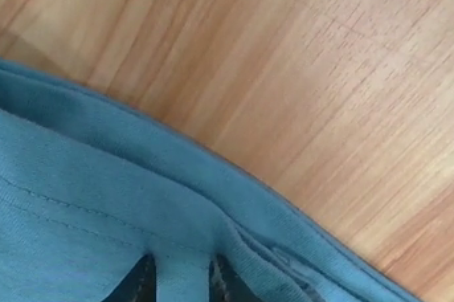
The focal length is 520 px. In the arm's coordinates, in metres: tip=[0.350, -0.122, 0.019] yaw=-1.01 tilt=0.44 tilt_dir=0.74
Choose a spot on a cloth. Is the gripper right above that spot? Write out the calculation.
Cloth: pixel (48, 184)
Spot straight below the gripper: (184, 273)
Offset right in the picture ≈ -0.037 m
Offset up in the picture ≈ 0.028 m
Picture right, in the arm's axes = (cos(yaw), sin(yaw)) = (cos(-1.01), sin(-1.01)) = (0.532, -0.847)
Picture up, in the arm's axes = (-sin(yaw), cos(yaw)) = (0.847, 0.532)
Move = offset right × picture right + offset up × picture up = -0.037 × (0.532, -0.847) + 0.028 × (0.847, 0.532) = (0.004, 0.046) m
Target = tip + move = (0.350, -0.122) + (0.004, 0.046) = (0.354, -0.076) m
Length of the move = √(0.004² + 0.046²) = 0.046 m
Lined up (within 0.02 m)? 0.046 ≥ 0.02, so no
